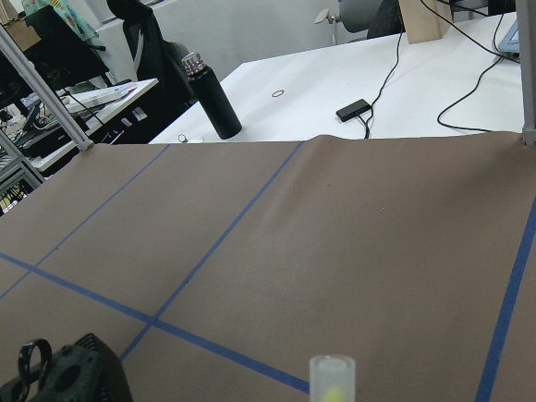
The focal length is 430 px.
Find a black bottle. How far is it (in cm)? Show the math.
Pixel: (204, 82)
Opposite edges: (189, 53), (231, 136)
Span in pixels = sqrt((231 - 189)^2 + (136 - 53)^2) = 93 px
True span ≈ 23.0 cm
Distance = focal length * true span / span in pixels = 430 * 23.0 / 93 = 106.3 cm
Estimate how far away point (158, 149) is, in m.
1.023
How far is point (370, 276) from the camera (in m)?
0.471
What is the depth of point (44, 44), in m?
1.792
